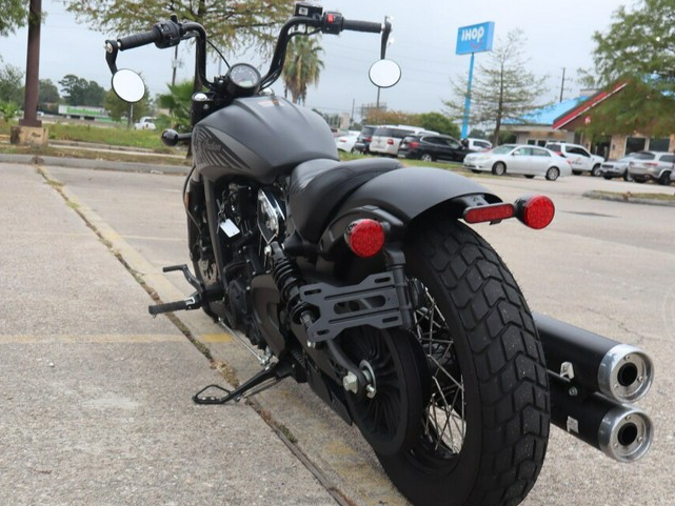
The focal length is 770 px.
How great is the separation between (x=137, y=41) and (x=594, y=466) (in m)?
2.66

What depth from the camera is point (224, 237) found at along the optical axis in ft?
11.2

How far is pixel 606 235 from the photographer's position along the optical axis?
1098cm

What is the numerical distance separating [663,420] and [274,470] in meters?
1.83

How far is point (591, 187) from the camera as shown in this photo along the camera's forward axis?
2654cm

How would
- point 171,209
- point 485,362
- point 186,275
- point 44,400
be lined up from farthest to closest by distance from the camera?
point 171,209 → point 186,275 → point 44,400 → point 485,362

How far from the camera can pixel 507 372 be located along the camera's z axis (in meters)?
2.01

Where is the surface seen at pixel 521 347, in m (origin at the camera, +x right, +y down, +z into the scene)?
(0.48, 0.25, 2.04)

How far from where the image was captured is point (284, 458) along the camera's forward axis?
2636 mm

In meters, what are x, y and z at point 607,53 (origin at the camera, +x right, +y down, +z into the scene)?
(7.48, -5.58, 21.73)

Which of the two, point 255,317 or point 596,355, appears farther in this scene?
point 255,317

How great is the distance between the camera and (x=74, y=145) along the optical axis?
20.7m

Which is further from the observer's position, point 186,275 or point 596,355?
point 186,275

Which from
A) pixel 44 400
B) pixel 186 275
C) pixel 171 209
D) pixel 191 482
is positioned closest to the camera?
pixel 191 482

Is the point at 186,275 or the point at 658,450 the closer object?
the point at 658,450

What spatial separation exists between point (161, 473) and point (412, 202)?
117 cm

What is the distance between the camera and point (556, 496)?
2.57 m

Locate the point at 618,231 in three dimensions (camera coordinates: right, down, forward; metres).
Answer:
(4.14, -0.31, 11.59)

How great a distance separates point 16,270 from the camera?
501 cm

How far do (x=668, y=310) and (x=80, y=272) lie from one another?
168 inches

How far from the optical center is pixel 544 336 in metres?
2.31

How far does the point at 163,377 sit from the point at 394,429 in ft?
4.48

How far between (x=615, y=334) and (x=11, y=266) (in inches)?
157
